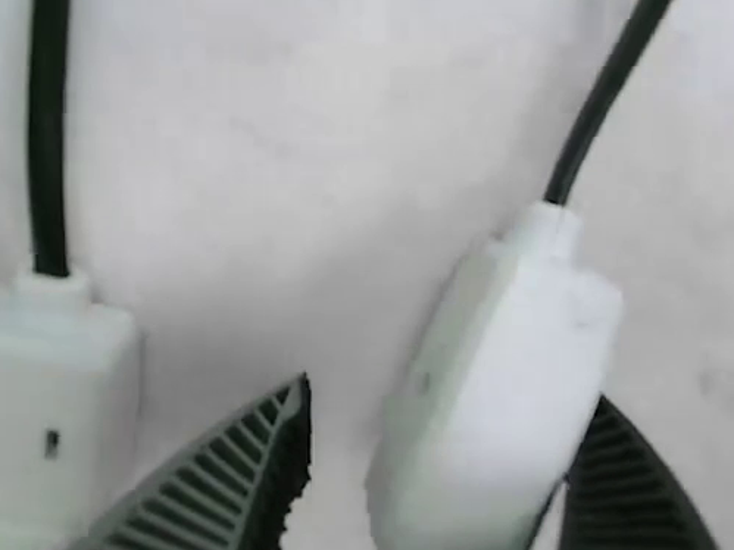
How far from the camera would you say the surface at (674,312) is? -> Around 12.1 cm
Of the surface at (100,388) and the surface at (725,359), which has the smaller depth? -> The surface at (100,388)
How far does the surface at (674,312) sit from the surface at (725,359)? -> Around 1.5 cm
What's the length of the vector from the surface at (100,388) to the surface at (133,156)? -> Around 3.7 cm
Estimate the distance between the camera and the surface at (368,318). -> Around 12.0 cm
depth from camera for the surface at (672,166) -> Around 10.9 cm
